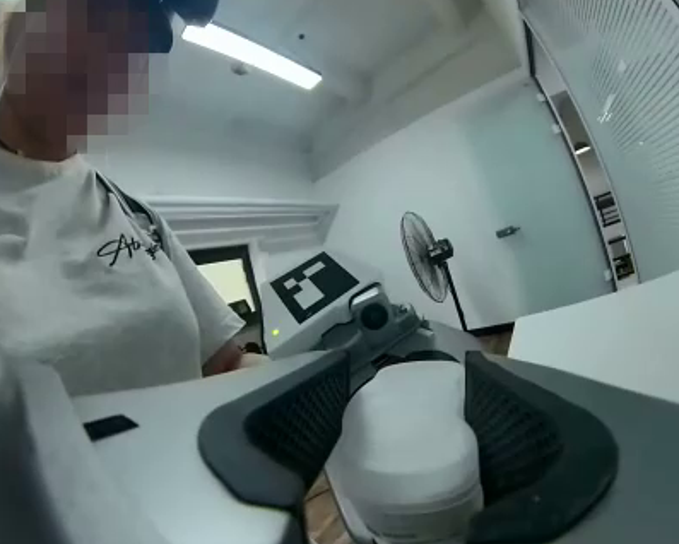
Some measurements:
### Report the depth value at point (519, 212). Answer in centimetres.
About 188.2 centimetres from the camera.

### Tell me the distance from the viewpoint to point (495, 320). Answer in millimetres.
Estimated at 2247 millimetres.

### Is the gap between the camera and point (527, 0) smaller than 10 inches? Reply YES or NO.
NO.

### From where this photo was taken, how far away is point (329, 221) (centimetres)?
353.9 centimetres, roughly.

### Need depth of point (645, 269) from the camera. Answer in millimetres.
Close to 708 millimetres.

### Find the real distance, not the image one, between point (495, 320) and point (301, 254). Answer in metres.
2.459 metres

